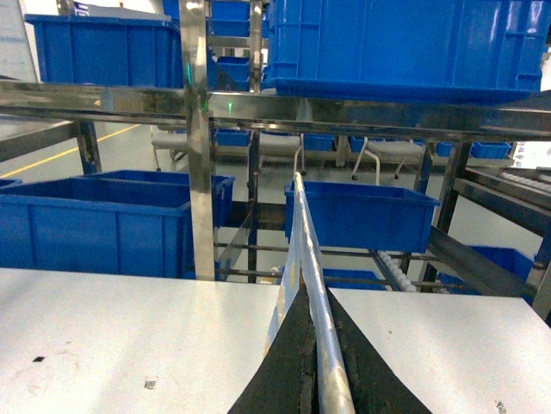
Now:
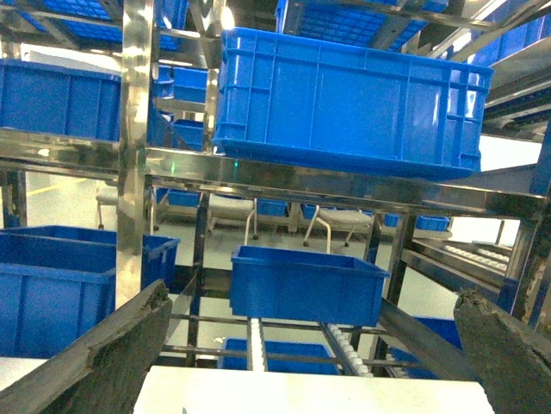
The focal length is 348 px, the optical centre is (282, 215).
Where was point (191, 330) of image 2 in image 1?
[250, 260]
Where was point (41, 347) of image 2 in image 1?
[138, 270]
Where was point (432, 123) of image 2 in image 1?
[489, 44]
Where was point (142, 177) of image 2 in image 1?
[206, 120]
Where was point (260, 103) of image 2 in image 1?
[310, 38]
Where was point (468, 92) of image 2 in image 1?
[533, 4]
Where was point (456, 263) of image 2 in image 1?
[513, 190]
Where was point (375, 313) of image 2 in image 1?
[425, 240]
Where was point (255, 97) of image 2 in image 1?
[304, 33]
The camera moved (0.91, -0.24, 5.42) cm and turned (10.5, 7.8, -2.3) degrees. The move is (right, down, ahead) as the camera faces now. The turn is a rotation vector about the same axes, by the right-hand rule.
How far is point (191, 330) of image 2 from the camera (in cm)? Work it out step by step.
Same point in image 1: (250, 260)
Lens distortion: small
Corrected for the turn = (250, 260) rotated by (-10.5, -7.8, 2.3) degrees = (196, 327)
Disparity in x = 196 - 191 = 5 px, too small to triangulate
Depth ≈ 130.7 cm
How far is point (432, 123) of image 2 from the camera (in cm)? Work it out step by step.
Same point in image 1: (489, 44)
Lens distortion: small
Corrected for the turn = (489, 44) rotated by (-10.5, -7.8, 2.3) degrees = (423, 132)
Disparity in x = 423 - 432 = -9 px, too small to triangulate
Depth ≈ 51.9 cm
